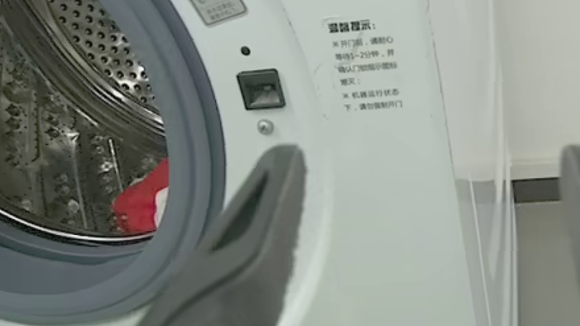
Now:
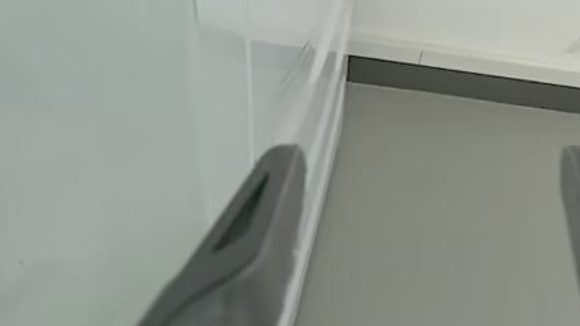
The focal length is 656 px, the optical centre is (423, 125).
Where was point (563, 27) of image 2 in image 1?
out of view
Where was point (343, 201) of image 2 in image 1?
[535, 308]
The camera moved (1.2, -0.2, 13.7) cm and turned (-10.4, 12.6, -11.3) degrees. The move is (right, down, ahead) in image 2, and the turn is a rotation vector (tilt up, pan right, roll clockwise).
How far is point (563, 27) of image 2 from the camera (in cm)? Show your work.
In image 1: out of view, so can't triangulate
Estimated depth: about 85.5 cm
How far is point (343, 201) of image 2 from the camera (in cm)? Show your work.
In image 1: (535, 308)
Lens distortion: small
Without the rotation = (535, 308) rotated by (10.4, -12.6, 11.3) degrees = (364, 187)
Parallax in x = 364 - 343 = 21 px
Pixels from centre = 364 - 423 = -59 px
Depth = (focal length * move right - pixels from centre * move ahead) / parallax = (656 * 1.2 - (-59) * 13.7) / 21 = (787.2 - (-808.3)) / 21 = 1595.5 / 21 = 76.0 cm
